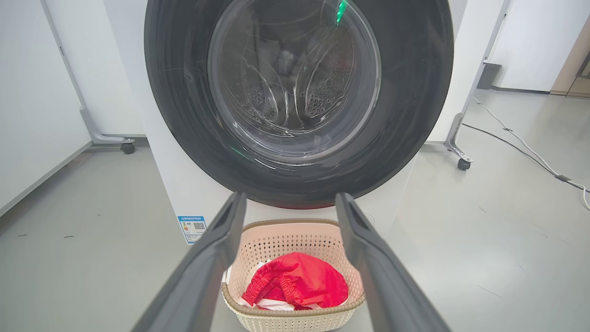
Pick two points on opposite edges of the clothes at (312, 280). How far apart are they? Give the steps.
True size ≈ 20.7 cm
Edge pixels: (251, 279), (346, 282)
Apparent size = sqrt((346 - 251)^2 + (282 - 279)^2) = 95 px
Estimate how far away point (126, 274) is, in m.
0.556
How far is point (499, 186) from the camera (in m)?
0.948
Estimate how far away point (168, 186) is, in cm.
49.9
